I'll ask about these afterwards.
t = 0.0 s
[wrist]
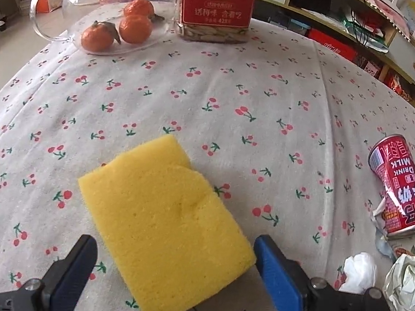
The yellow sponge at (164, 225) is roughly 2.3 inches across.
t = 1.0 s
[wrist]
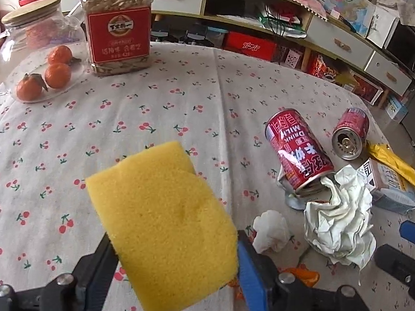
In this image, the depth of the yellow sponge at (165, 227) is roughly 4.1 inches.
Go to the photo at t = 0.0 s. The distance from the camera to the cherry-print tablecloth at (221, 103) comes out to 7.1 inches.
